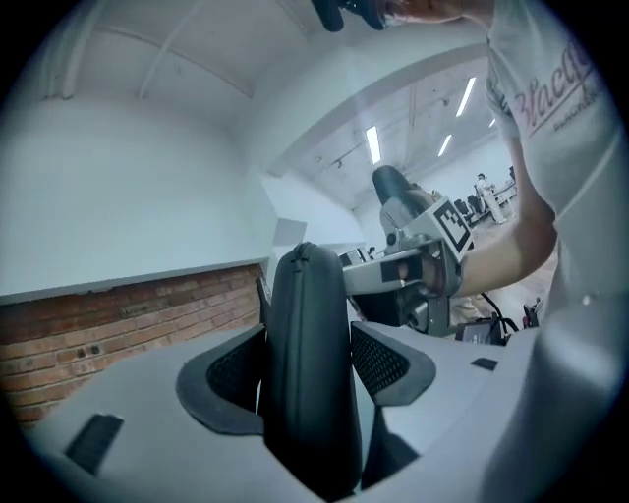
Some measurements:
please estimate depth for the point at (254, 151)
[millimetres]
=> 1287 millimetres
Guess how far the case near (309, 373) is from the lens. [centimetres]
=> 6.5 centimetres
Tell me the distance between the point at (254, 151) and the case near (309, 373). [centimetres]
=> 173.1 centimetres
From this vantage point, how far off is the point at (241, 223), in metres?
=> 1.077 metres
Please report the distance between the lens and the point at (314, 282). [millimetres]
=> 92 millimetres
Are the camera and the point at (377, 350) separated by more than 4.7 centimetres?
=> yes
